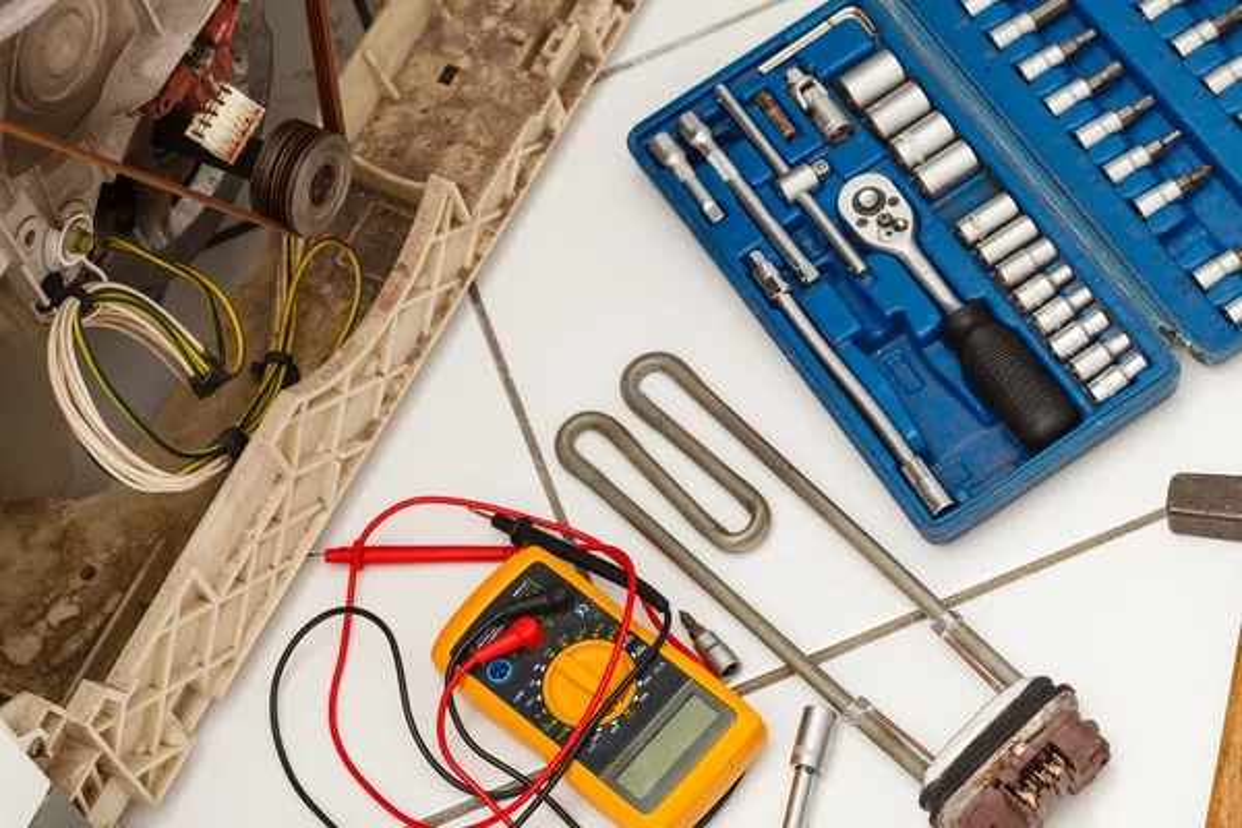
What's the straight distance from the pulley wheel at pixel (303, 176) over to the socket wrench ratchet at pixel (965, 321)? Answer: 12.2 inches
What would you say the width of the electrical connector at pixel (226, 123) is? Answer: 1.1 inches
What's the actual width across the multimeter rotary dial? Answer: 1.6 inches
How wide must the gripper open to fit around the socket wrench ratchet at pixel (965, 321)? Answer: 1.0 inches
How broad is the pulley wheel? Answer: 1.8 inches
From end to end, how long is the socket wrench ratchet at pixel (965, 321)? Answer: 5.9 inches
